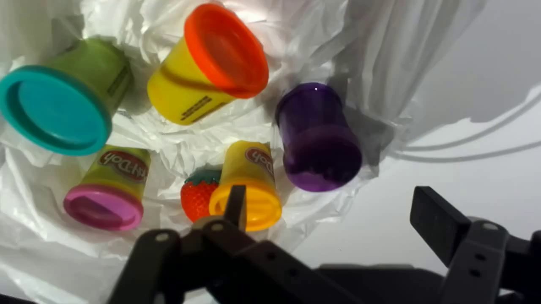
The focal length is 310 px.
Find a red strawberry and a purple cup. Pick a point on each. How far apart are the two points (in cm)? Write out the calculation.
Red strawberry: at (197, 200), depth ≈ 22.8 cm
Purple cup: at (317, 135), depth ≈ 16.3 cm
Gap across the image ≈ 9.1 cm
Depth gap = 22.8 − 16.3 = 6.5 cm
Total distance = √(gap across the image² + depth gap²) = √(9.1² + 6.5²) = 11.2 cm
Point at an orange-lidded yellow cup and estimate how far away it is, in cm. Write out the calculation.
Position in the image: (186, 85)
Opposite edges: (181, 125), (243, 23)
Apparent span = √((243 − 181)² + (125 − 23)²) = 119 px
Physical span ≈ 6.4 cm
Depth = focal length × physical span ÷ apparent span = 310 × 6.4 ÷ 119 = 16.7 cm
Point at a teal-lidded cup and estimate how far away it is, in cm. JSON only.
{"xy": [59, 112], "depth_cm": 15.2}
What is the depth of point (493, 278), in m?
0.08
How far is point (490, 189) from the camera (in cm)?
29.2
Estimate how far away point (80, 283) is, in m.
0.21
